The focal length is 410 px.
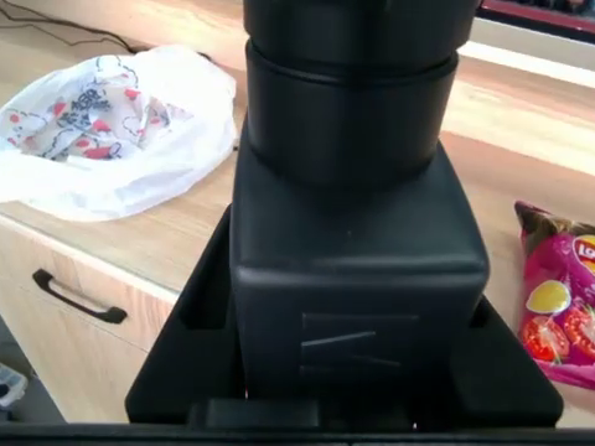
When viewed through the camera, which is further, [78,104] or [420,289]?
[78,104]

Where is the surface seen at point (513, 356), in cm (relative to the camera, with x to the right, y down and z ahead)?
(4.1, 2.5, 7.6)

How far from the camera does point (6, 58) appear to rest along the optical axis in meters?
0.663

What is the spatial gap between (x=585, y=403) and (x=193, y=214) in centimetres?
39.7

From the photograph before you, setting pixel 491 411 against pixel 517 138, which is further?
pixel 517 138

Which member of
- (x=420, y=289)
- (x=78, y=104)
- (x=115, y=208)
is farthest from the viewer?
(x=78, y=104)

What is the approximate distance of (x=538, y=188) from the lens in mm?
577

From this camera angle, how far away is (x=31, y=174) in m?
0.358

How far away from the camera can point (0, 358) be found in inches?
46.00

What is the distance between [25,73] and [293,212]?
0.753m

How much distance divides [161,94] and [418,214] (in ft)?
1.949

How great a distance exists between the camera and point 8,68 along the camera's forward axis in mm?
638

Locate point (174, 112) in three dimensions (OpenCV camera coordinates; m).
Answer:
(-0.177, -0.158, 0.574)

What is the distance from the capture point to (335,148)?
0.207ft

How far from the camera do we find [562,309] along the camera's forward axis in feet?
1.203

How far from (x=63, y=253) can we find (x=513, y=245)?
0.492m

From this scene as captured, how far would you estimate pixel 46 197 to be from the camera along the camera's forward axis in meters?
0.374

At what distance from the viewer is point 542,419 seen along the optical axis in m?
0.066

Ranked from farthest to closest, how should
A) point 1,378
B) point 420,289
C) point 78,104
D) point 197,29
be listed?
point 1,378 > point 197,29 > point 78,104 > point 420,289

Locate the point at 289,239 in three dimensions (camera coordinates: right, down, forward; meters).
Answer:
(-0.001, 0.003, 0.060)

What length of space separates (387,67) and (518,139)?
0.661 metres

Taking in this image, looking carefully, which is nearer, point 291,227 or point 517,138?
point 291,227
